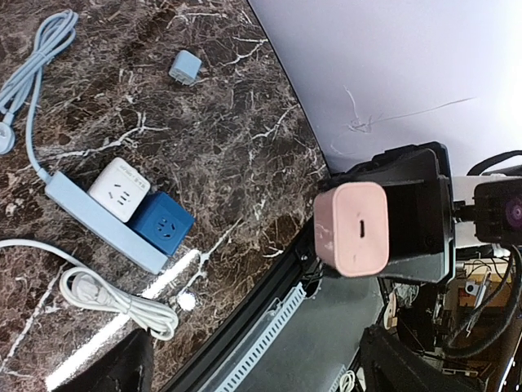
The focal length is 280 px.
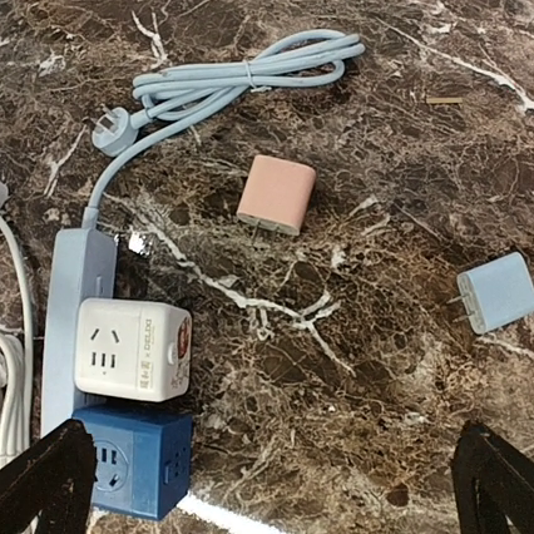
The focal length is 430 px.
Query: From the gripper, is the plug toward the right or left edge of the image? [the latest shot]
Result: Left.
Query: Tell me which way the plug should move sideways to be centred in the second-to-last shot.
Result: Right.
